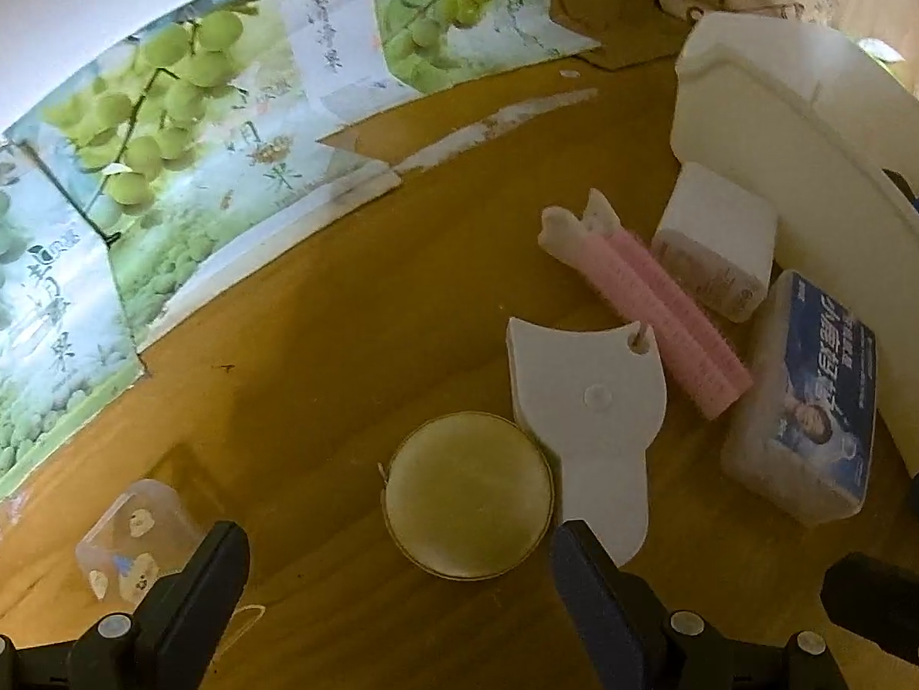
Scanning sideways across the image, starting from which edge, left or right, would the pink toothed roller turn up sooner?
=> Right.
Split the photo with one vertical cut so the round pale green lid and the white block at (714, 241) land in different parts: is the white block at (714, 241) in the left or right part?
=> Right.
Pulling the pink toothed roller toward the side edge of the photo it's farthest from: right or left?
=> Left.
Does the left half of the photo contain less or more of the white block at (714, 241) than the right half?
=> Less.
